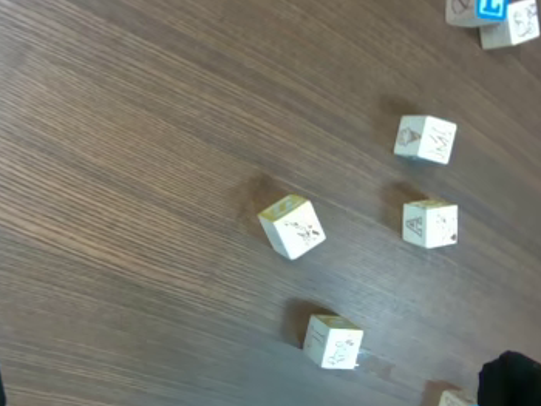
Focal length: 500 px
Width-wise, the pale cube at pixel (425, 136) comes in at 1.5 in.
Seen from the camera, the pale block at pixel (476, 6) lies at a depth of 14.2 in.
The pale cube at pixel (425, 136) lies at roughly 14.2 in from the camera.
